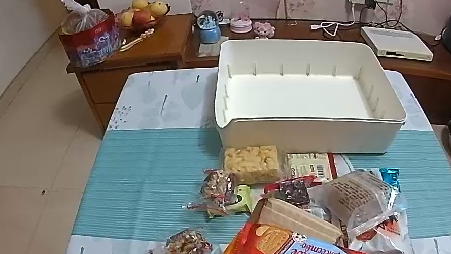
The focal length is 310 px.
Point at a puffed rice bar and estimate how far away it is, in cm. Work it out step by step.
Pixel: (252, 164)
Edges: (224, 167), (281, 163)
Size in the image = sqrt((281 - 224)^2 + (167 - 163)^2) = 57 px
Real size: about 8.4 cm
Depth = focal length * real size / size in the image = 310 * 8.4 / 57 = 45.7 cm
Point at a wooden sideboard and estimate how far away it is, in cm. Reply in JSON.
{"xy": [159, 48], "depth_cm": 112.9}
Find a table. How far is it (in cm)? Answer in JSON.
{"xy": [148, 185], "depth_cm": 48.7}
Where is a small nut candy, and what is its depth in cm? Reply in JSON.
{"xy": [186, 248], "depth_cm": 39.4}
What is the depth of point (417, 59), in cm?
112.9
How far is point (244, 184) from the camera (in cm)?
45.8
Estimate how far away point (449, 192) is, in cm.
40.1
